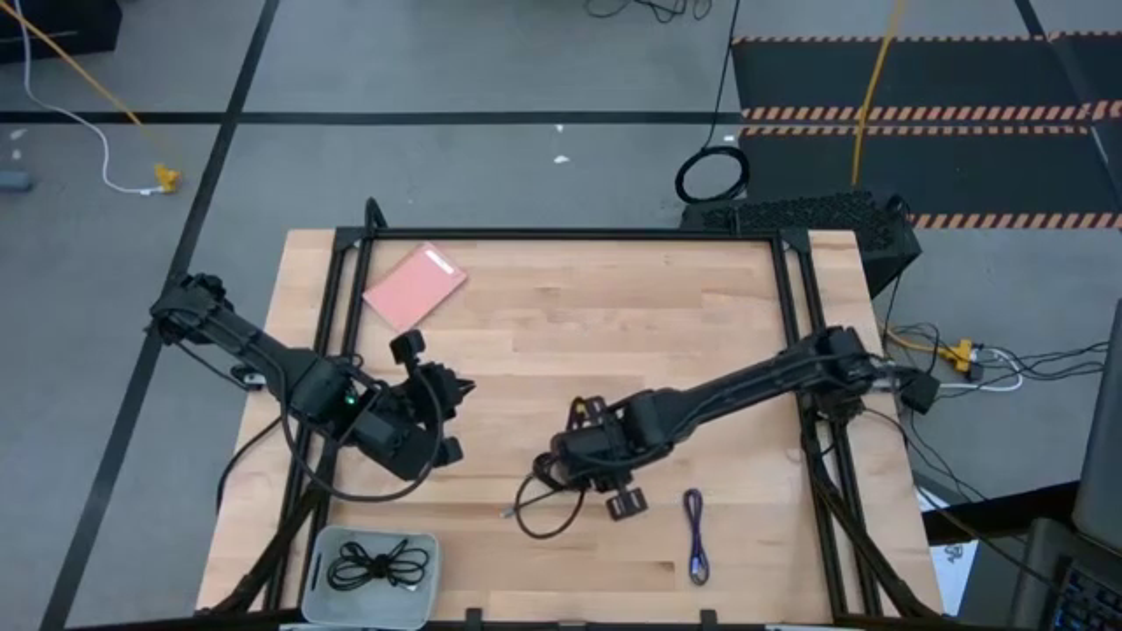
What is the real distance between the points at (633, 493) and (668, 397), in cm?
20.6
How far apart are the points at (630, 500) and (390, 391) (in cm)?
36.8
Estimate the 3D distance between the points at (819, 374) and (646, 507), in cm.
31.3
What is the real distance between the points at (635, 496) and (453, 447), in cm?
27.3
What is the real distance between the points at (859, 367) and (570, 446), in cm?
36.0
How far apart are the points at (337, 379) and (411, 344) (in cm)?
13.4
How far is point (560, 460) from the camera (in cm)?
71.9
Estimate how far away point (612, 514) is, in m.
0.783
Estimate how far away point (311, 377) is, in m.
0.598
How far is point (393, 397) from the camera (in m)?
0.682
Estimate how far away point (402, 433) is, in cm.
59.6
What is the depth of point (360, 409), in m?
0.616
